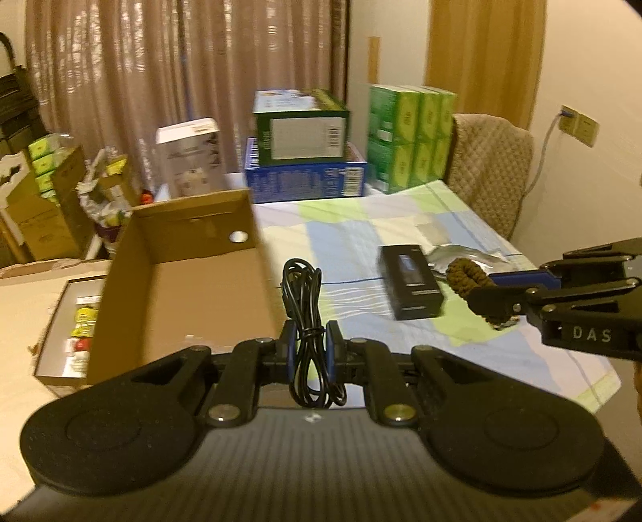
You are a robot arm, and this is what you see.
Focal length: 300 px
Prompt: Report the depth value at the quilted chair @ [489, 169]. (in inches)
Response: The quilted chair @ [489, 169] lies at roughly 34.2 in from the camera.

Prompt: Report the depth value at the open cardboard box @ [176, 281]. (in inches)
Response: The open cardboard box @ [176, 281] lies at roughly 19.2 in from the camera.

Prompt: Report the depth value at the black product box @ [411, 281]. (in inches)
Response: The black product box @ [411, 281] lies at roughly 17.6 in from the camera.

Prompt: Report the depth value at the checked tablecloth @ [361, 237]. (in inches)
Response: The checked tablecloth @ [361, 237] lies at roughly 23.4 in from the camera.

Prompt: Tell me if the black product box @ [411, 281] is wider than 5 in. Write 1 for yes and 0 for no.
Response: 0

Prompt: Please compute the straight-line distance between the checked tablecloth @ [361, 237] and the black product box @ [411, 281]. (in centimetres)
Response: The 3D distance between the checked tablecloth @ [361, 237] and the black product box @ [411, 281] comes to 17.5 cm.

